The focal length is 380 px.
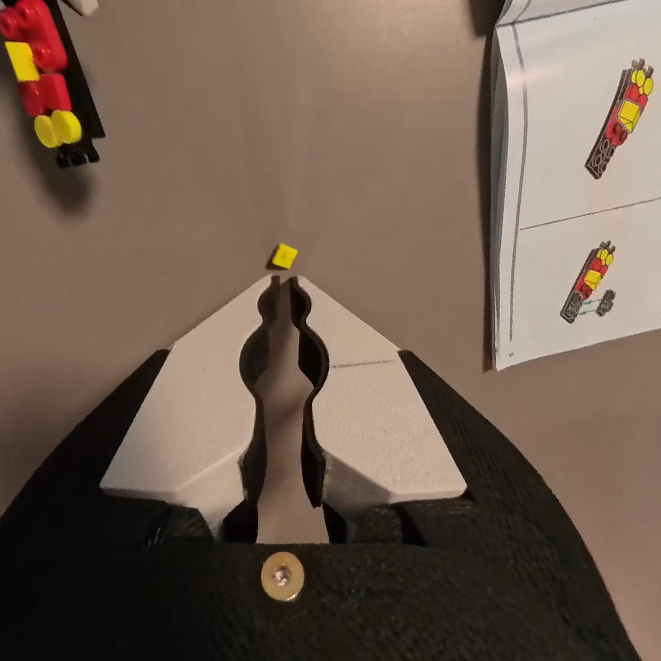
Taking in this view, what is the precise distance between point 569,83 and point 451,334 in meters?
0.10

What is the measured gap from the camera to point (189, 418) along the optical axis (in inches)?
2.98

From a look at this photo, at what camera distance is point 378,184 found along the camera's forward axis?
14.6 cm

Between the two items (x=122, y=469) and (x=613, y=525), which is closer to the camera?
(x=122, y=469)

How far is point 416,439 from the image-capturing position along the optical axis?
3.01 inches

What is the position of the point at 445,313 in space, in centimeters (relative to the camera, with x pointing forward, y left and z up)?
(17.6, -4.9, 0.8)

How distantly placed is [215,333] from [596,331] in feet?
0.59

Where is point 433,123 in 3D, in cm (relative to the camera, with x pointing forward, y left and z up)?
(14.2, -3.7, 7.7)

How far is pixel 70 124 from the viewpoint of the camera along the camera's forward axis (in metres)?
0.09

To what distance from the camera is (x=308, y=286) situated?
0.12m

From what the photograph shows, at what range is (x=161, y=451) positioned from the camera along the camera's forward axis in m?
0.07

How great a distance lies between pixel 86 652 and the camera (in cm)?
4.2

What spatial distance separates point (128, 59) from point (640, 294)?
0.23 meters

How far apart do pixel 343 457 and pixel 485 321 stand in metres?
0.13

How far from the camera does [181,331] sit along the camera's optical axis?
0.501 feet

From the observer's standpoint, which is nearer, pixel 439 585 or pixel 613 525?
pixel 439 585

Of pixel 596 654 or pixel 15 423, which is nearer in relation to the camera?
pixel 596 654
